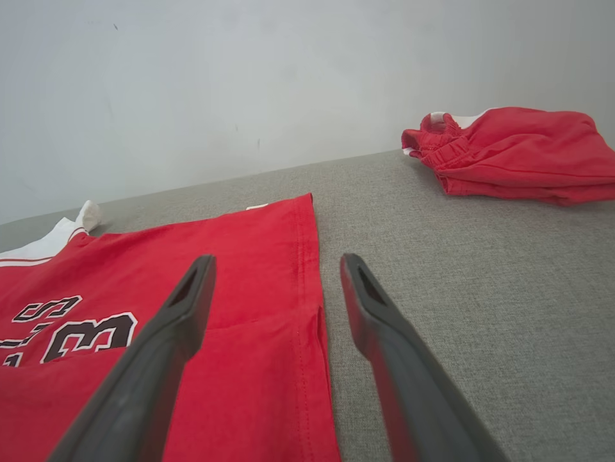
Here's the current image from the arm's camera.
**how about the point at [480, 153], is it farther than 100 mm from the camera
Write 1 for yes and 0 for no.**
1

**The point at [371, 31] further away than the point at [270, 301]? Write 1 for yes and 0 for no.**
1

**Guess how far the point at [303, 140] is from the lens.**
588 mm

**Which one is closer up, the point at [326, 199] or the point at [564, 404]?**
the point at [564, 404]

